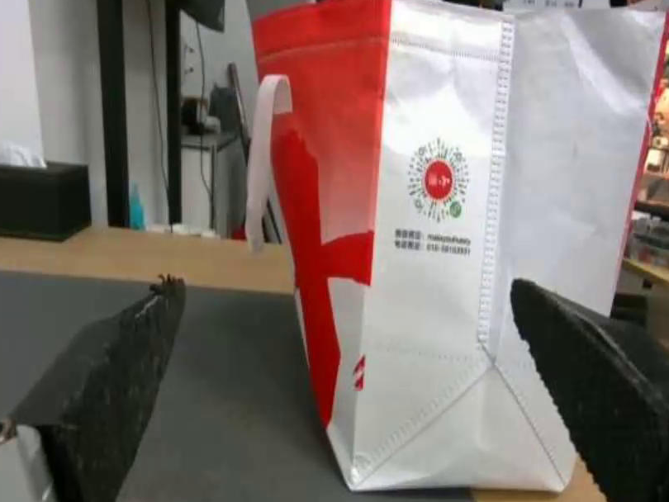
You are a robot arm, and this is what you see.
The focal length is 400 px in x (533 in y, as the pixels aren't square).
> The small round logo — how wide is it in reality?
4.4 cm
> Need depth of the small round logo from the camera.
29.8 cm
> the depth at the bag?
30.3 cm
